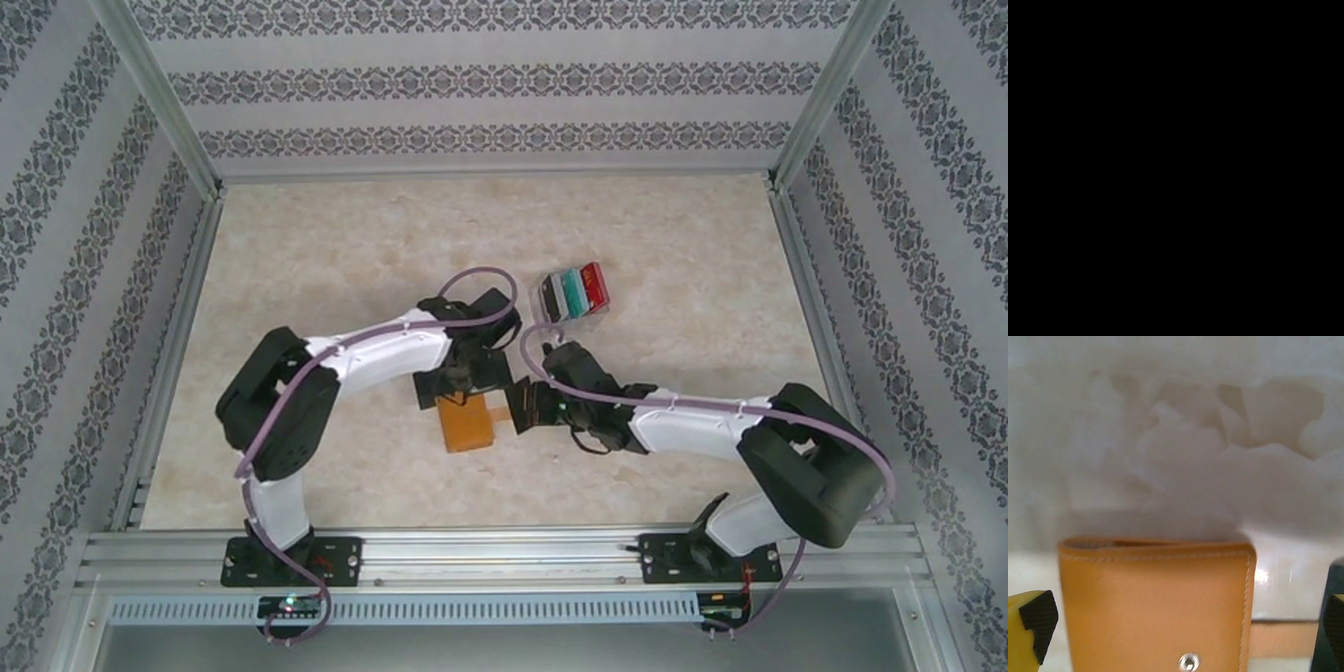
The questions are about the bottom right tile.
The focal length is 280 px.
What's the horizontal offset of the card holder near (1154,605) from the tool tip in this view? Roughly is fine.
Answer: 14 mm to the left
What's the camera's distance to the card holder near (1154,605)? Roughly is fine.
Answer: 105 mm
